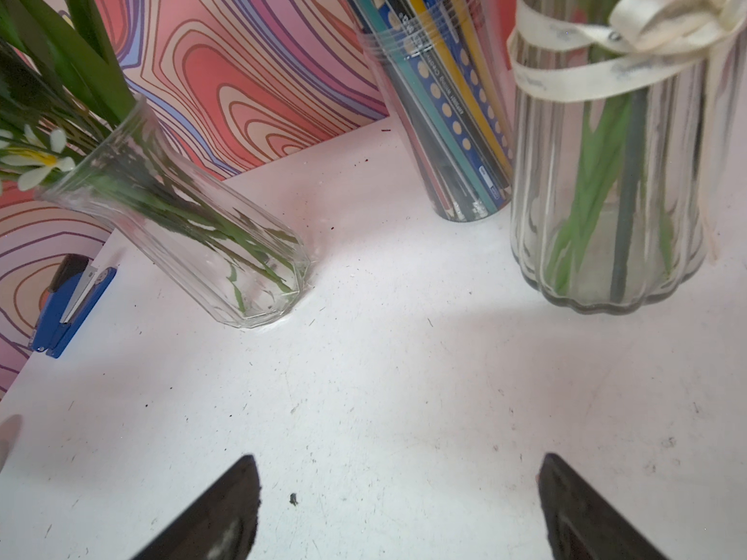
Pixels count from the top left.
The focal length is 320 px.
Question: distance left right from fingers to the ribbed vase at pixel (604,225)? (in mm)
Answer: 94 mm to the right to line up with the ribbed vase at pixel (604,225).

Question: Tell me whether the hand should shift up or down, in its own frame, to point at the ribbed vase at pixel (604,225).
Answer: To aim directly at the ribbed vase at pixel (604,225), the end effector must shift, in its own frame, up.

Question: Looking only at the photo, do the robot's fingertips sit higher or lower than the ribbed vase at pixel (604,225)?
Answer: The robot's fingertips are lower in the photo.

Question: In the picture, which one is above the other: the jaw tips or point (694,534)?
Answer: The jaw tips appear above point (694,534) in the picture.

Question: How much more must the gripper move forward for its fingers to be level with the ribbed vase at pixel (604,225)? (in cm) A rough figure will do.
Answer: Still 9 cm.

